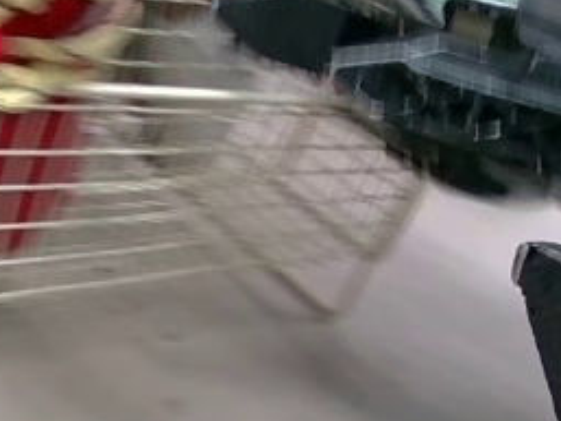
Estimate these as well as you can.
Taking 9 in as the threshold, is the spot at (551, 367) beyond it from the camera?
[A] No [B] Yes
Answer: [A] No
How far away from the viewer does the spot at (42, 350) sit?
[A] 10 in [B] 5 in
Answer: [A] 10 in
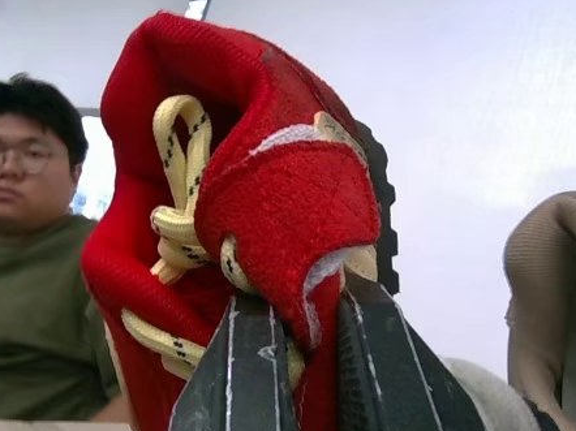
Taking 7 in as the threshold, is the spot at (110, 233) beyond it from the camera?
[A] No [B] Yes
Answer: [A] No
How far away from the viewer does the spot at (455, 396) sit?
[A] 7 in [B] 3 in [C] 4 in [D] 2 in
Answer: [B] 3 in
